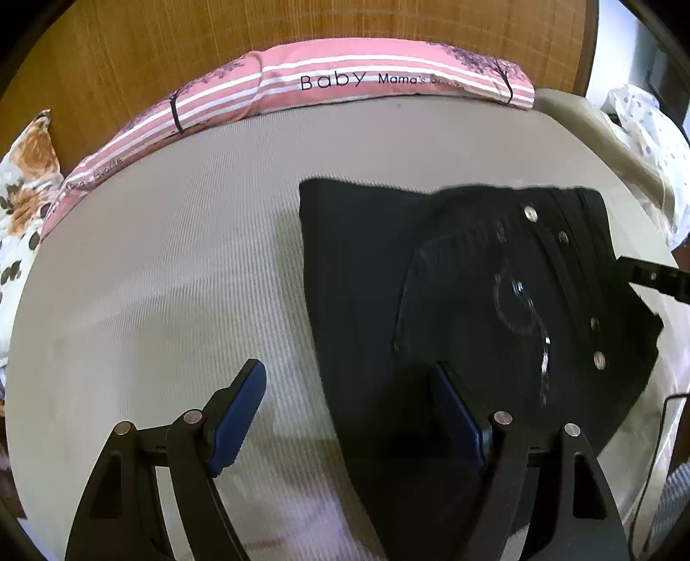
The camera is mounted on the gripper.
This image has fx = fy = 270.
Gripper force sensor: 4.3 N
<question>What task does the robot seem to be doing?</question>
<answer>It seems to be handling or folding a dark piece of clothing laid on a pale surface.</answer>
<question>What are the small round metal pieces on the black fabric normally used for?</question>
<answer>They look like buttons, which are normally used to fasten clothing.</answer>
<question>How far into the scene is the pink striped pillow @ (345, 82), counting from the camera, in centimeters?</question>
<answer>About 29.2cm</answer>
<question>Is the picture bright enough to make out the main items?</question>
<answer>Yes, the scene is lit well enough to see the main items clearly.</answer>
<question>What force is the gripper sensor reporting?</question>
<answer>4.3 N</answer>
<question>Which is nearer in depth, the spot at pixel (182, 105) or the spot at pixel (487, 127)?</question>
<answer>The spot at pixel (182, 105)</answer>
